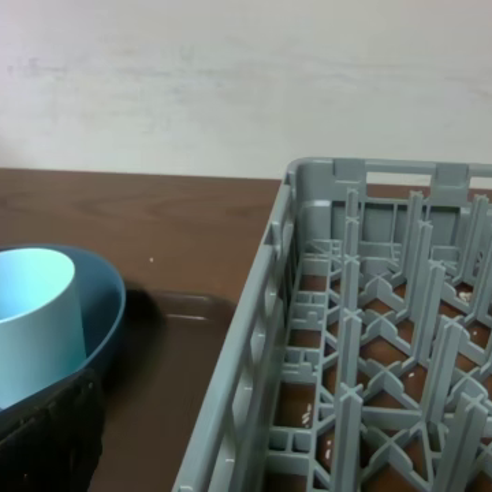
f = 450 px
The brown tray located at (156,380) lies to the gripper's left.
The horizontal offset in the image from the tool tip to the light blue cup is 197 mm to the left.
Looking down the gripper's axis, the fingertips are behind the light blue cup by 166 mm.
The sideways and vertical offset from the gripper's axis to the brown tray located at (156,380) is 108 mm to the left and 144 mm down.
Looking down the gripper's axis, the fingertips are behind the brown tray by 169 mm.
